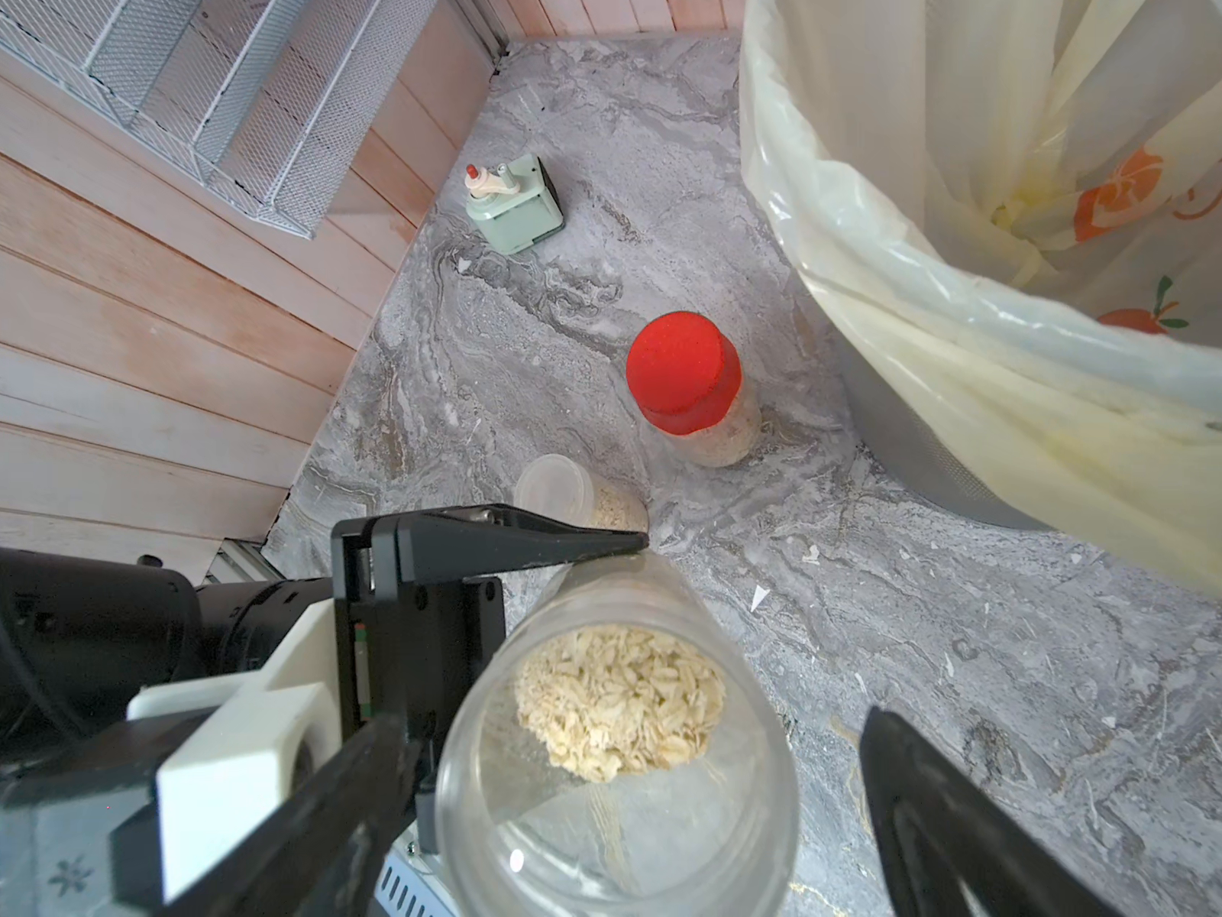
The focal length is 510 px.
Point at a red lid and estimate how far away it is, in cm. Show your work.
Pixel: (681, 354)
Edge pixels: (655, 319), (713, 425)
Size in the image = sqrt((713 - 655)**2 + (425 - 319)**2) = 121 px
Physical size ~ 7.2 cm
Depth = focal length * physical size / size in the image = 510 * 7.2 / 121 = 30.3 cm
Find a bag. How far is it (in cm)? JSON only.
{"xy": [1078, 199], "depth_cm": 31.1}
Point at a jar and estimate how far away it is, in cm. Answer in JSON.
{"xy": [559, 488], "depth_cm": 34.1}
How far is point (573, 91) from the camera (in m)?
0.62
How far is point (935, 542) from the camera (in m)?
0.35
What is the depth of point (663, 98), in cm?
55.9
